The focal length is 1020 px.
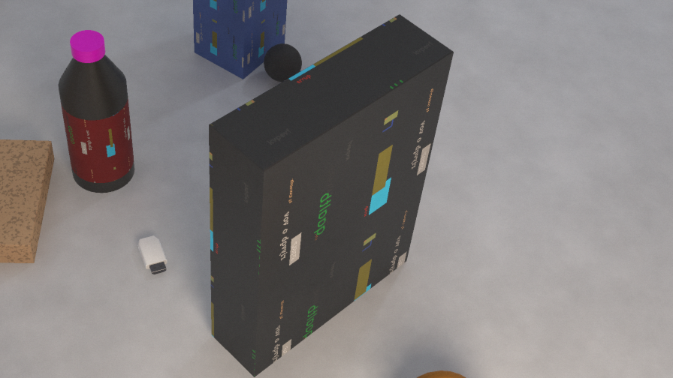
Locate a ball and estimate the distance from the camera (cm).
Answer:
(282, 62), 111.6 cm

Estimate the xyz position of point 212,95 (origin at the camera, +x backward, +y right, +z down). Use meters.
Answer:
(-1.123, -0.137, -0.103)

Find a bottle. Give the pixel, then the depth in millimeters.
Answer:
(96, 116), 938 millimeters

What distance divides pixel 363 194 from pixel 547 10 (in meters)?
0.560

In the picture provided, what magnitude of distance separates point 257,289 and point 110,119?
258 mm

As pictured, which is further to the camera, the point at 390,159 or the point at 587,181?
the point at 587,181

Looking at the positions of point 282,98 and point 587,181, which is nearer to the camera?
point 282,98

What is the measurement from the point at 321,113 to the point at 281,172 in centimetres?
5.6

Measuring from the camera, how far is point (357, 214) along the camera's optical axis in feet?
2.764

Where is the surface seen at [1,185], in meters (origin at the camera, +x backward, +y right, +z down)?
(-0.977, -0.322, -0.003)

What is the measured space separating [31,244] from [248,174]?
12.83 inches

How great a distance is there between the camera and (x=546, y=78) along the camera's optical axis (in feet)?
3.905

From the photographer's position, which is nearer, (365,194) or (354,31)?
(365,194)

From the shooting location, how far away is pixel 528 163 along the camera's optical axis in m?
1.096

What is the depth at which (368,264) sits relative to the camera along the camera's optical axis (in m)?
0.926

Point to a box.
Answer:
(320, 188)

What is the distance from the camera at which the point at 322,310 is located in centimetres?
91.4

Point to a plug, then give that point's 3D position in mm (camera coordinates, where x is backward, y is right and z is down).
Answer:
(152,254), at (-963, -174, 62)

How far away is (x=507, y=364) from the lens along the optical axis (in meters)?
0.925

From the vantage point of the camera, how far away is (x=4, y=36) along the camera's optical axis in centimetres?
115.9

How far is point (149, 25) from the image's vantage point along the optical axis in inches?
46.93
